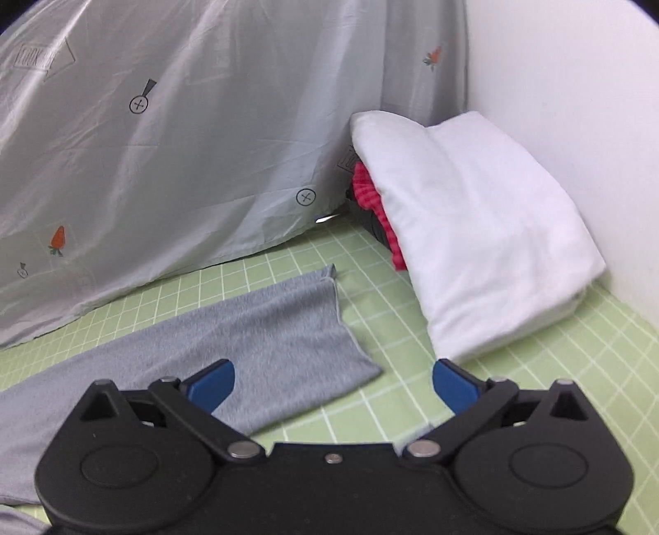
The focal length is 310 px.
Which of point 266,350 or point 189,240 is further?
point 189,240

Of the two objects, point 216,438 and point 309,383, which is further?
point 309,383

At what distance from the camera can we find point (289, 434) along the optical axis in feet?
0.78

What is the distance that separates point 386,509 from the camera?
40mm

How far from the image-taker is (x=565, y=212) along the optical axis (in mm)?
286

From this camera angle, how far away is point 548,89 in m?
0.28

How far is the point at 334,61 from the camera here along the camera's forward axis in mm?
337

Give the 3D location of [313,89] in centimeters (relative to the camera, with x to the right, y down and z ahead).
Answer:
(-3.1, -27.0, 36.2)

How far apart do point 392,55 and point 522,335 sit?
0.42m

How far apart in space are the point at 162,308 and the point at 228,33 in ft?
1.34

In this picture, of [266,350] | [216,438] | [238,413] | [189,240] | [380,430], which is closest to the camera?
[216,438]

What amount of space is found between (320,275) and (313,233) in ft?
0.46

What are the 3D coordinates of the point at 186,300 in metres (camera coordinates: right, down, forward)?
(-0.223, 0.024, 0.418)

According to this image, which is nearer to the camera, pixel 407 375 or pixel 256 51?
pixel 407 375

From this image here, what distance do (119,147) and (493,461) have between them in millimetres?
493

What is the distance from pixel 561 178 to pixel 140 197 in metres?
0.61

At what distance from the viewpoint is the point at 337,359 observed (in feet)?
0.96

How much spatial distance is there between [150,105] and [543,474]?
48.1 centimetres

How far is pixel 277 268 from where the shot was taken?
0.45 meters

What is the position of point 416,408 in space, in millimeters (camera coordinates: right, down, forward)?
(69, 108, 244)

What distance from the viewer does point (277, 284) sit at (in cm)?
41.2

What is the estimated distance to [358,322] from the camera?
339 millimetres

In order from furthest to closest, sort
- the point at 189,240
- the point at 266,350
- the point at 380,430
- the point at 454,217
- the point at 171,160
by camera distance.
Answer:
the point at 189,240
the point at 171,160
the point at 266,350
the point at 454,217
the point at 380,430
